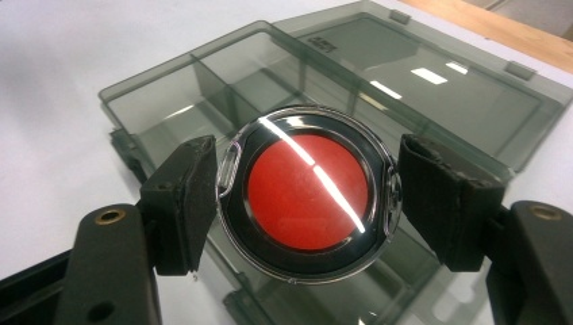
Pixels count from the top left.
farther object (the spot at pixel (445,96) | the spot at pixel (266,160)): spot at pixel (445,96)
farther item, the spot at pixel (527,68) vs the spot at pixel (270,183): spot at pixel (527,68)
the spot at pixel (247,15) z distance from camera (millimeters): 315
